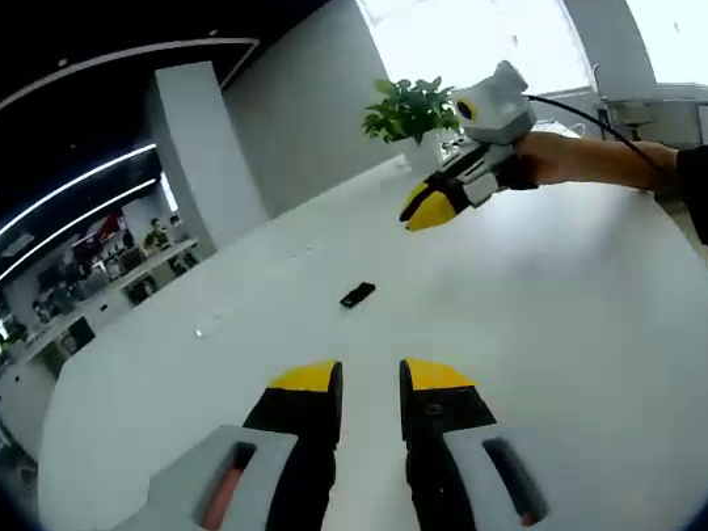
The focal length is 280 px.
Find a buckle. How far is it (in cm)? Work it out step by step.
Position in the image: (357, 294)
Edge pixels: (343, 306), (371, 283)
Apparent size = sqrt((371 - 343)**2 + (306 - 283)**2) = 36 px
True size ~ 4.3 cm
Distance from the camera = focal length * true size / apparent size = 280 * 4.3 / 36 = 33.4 cm
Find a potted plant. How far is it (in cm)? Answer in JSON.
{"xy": [411, 112], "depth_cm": 90.4}
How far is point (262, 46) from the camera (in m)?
2.842
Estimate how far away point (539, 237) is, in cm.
27.5
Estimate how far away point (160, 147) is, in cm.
241.9
